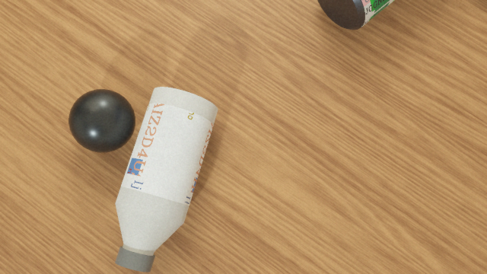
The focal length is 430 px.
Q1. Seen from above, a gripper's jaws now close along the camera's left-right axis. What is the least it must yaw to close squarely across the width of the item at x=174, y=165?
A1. 17 deg

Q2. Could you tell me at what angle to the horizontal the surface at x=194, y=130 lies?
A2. 41 deg

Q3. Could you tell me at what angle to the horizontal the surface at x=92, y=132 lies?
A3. 35 deg

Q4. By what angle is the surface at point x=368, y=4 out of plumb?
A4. 36 deg

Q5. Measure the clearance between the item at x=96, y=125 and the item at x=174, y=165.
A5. 0.8 centimeters

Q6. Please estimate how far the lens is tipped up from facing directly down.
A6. 12 deg

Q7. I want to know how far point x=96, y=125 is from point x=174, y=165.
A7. 7.5 centimeters

